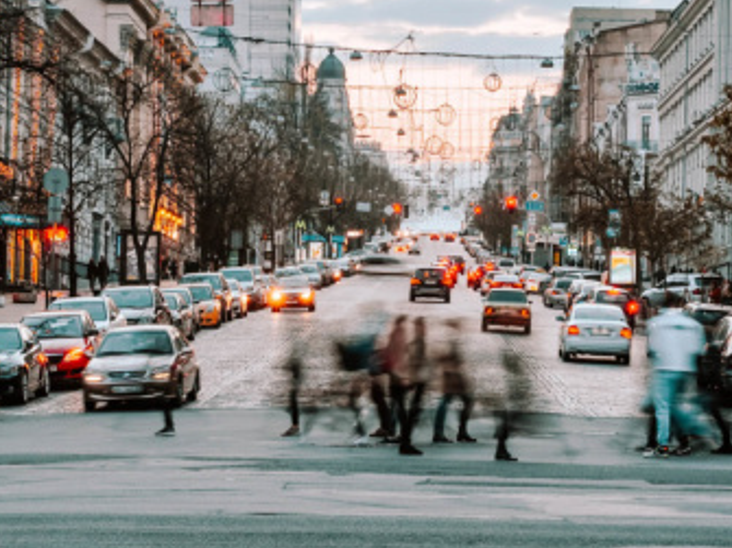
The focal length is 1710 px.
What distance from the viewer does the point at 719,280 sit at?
65.6 metres

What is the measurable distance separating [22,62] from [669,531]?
24646 millimetres

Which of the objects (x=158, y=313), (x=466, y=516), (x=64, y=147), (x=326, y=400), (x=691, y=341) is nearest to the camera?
(x=466, y=516)

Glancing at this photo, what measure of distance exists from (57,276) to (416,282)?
58.3 feet

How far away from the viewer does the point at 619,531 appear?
39.6ft

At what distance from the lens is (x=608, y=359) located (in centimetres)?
4379

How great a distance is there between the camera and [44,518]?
41.3 ft

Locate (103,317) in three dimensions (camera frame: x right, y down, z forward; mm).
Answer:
(-6120, 1020, 40076)

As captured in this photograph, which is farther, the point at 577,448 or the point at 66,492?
the point at 577,448

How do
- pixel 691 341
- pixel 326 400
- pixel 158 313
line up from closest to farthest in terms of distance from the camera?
pixel 691 341 < pixel 326 400 < pixel 158 313

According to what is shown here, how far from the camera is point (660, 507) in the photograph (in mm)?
13903

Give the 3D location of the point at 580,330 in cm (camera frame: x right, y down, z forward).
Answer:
(520, 138, 4132)

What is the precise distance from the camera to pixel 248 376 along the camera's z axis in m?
36.0

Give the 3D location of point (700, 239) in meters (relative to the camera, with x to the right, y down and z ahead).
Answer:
(14.96, -1.56, 76.03)

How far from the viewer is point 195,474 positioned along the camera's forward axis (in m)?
16.7

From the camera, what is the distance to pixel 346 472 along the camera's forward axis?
17105 mm

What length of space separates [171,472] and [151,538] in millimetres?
5512

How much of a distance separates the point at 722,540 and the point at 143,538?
3.95m

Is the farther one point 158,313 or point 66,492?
point 158,313

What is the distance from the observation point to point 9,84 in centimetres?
7631

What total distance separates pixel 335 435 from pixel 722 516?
34.0ft

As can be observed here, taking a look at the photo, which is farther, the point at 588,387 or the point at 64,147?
the point at 64,147

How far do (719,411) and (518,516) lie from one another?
8670 millimetres
